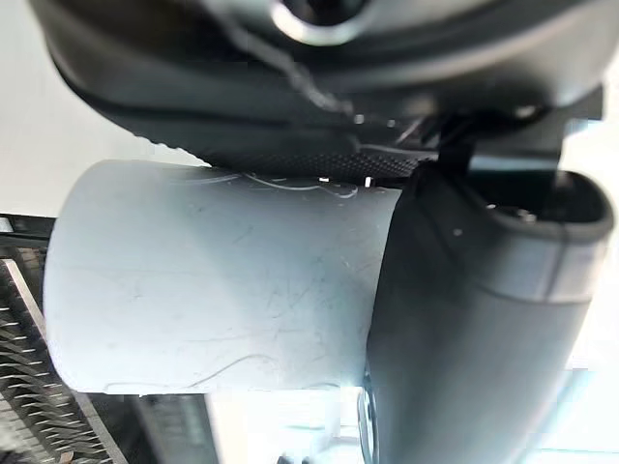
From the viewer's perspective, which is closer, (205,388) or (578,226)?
(578,226)

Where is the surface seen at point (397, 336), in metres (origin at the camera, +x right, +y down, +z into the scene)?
(0.017, 0.020, 0.066)

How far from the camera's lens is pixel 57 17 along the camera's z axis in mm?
37

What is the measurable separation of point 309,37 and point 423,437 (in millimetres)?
76

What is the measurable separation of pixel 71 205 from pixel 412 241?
0.088 m

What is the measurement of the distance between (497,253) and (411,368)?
3.2 cm

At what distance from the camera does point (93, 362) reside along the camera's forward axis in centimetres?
7.5

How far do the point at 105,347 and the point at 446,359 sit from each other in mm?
82

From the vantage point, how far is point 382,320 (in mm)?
75

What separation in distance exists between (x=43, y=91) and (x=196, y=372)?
0.753 ft

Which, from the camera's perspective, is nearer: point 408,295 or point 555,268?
point 555,268

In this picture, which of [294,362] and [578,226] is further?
[294,362]

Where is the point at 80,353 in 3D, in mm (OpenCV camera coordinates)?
(-63, 27, 75)

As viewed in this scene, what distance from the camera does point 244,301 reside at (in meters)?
0.077

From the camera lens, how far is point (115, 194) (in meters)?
0.079

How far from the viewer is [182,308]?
75mm

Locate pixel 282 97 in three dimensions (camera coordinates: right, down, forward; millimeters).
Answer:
(-7, -25, 47)

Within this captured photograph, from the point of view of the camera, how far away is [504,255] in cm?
4.2

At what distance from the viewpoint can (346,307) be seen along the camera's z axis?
81 millimetres

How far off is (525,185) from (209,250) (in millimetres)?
71

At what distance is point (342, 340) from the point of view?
80 mm
